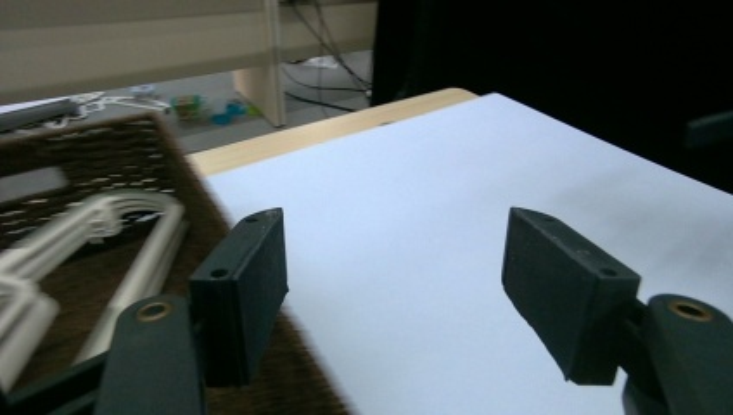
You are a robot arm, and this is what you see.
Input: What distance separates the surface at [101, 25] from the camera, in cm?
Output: 126.7 centimetres
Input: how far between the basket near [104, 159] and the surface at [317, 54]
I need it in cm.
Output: 161.6 centimetres
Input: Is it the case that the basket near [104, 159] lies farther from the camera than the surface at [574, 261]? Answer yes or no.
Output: Yes
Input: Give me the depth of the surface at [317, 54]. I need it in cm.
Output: 179.0 centimetres
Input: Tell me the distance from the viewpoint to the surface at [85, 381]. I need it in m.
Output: 0.061 metres
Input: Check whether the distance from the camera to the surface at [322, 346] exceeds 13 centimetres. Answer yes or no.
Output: Yes
